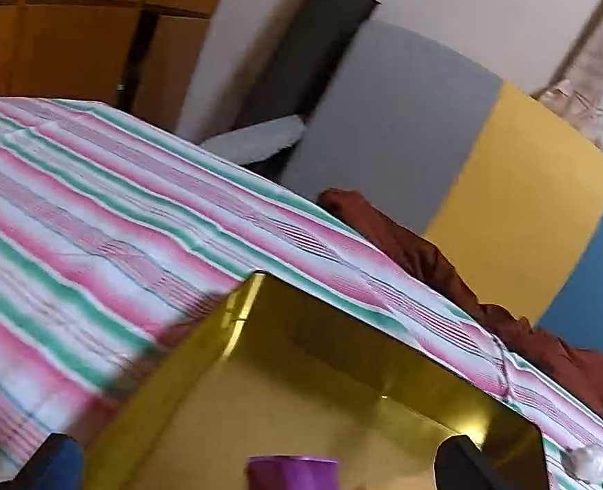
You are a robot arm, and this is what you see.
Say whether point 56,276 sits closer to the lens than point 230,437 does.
no
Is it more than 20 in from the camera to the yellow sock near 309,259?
not in the image
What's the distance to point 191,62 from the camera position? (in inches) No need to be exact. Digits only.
51
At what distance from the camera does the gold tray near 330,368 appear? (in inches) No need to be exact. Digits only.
13
